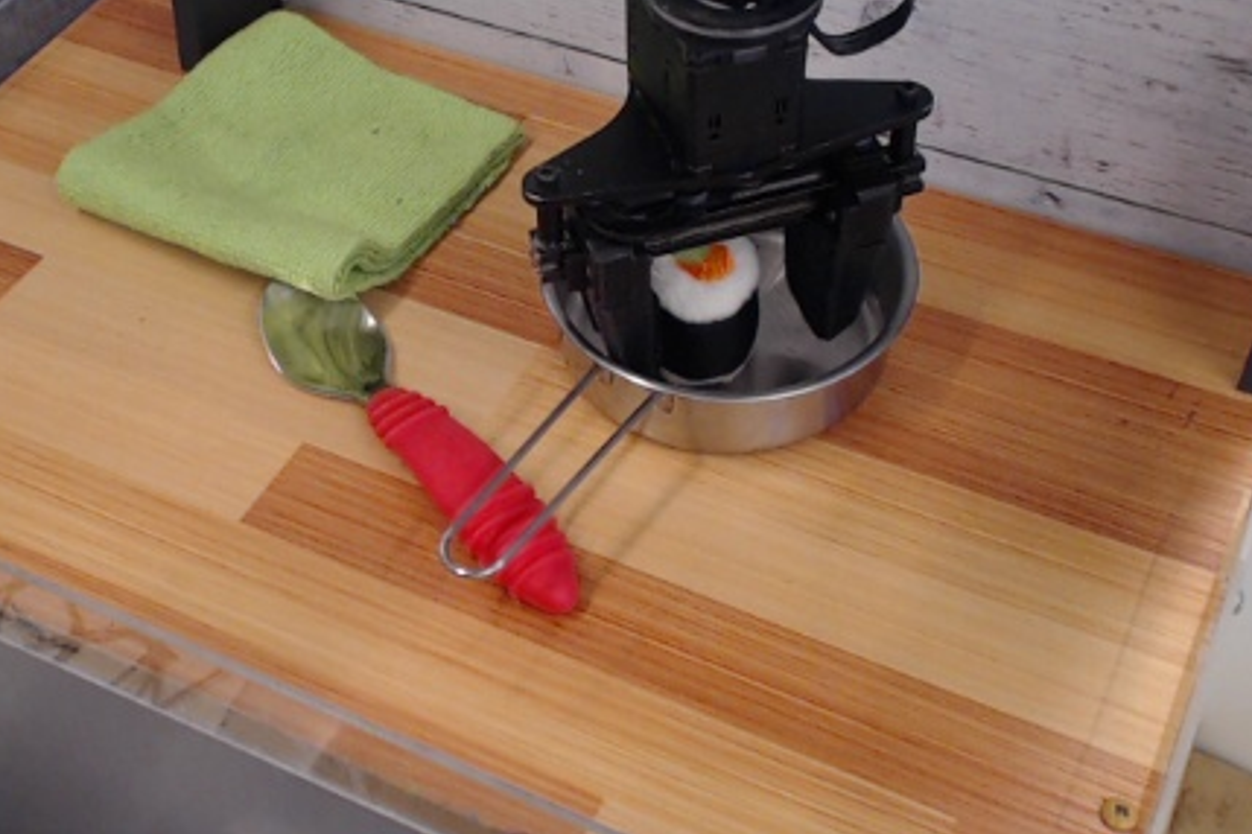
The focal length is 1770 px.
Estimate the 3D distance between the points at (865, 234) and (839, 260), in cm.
0.9
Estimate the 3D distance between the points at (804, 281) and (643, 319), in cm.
5.7
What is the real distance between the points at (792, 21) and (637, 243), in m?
0.071
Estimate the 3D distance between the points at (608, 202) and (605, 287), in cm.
2.0
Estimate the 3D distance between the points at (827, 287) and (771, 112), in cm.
6.5
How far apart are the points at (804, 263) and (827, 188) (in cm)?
3.5
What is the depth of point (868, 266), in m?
0.450
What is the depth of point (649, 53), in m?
0.422
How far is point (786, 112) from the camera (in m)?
0.409
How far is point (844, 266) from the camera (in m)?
0.447
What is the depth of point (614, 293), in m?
0.429
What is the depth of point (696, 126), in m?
0.405
